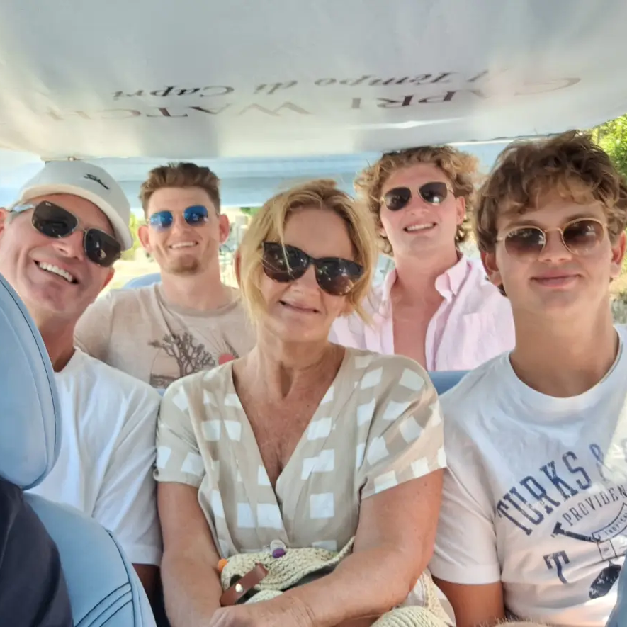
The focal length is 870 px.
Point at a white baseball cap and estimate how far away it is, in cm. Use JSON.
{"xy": [86, 189], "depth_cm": 140.9}
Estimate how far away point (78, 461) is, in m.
1.23
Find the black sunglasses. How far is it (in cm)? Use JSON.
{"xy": [569, 238], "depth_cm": 113.1}
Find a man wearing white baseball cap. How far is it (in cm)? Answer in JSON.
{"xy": [91, 390], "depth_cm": 129.2}
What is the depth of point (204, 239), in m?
1.78
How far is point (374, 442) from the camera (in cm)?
110.9
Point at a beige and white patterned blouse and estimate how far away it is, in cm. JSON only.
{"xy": [322, 462], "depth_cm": 112.7}
